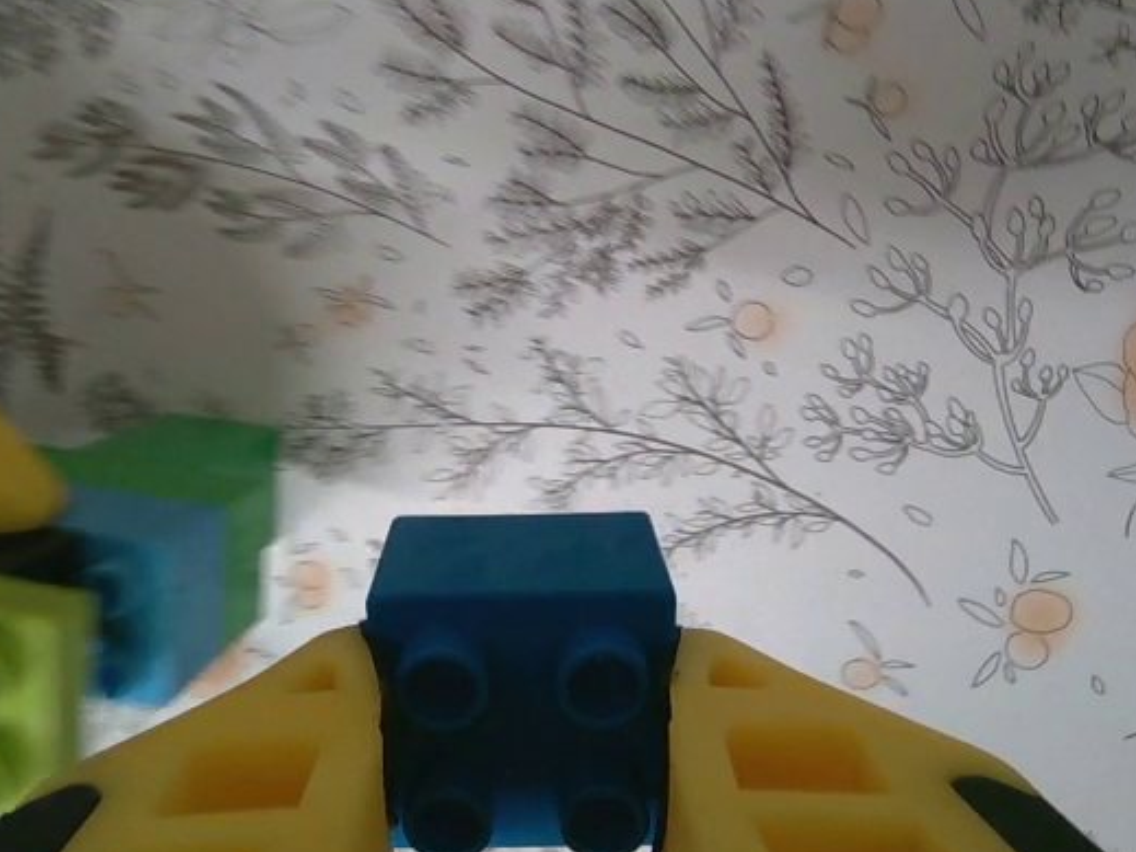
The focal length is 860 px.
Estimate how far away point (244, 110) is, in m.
0.21
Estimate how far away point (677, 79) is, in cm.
18.9
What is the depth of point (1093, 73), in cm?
17.4
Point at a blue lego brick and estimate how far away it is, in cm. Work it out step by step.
Pixel: (152, 553)
Endpoints: (138, 704), (143, 496)
Span in pixels = √((143 − 138)² + (704 − 496)²) = 208 px
Actual span ≈ 3.6 cm
Distance = focal length × actual span ÷ span in pixels = 860 × 3.6 ÷ 208 = 14.9 cm
